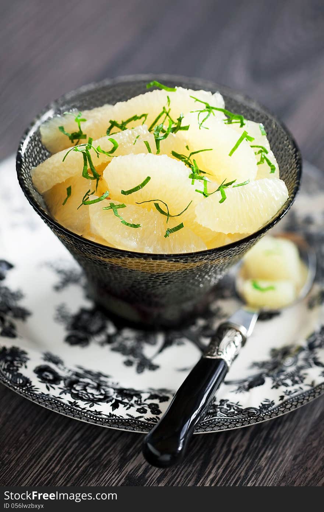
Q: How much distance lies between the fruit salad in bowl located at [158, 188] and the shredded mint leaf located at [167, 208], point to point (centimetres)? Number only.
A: 1.0
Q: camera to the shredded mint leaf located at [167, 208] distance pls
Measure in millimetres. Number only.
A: 339
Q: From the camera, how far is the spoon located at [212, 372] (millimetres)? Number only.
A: 348
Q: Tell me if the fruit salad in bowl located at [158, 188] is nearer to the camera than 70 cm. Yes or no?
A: Yes
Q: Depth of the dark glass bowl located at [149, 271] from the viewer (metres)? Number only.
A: 0.351
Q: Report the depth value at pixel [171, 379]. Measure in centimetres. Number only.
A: 37.9
